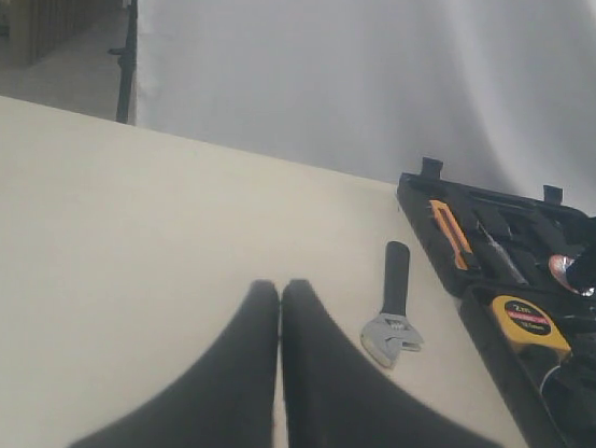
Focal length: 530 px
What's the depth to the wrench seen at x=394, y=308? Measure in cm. 42.6 cm
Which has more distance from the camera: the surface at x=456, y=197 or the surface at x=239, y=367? the surface at x=456, y=197
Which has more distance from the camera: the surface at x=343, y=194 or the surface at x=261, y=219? the surface at x=343, y=194
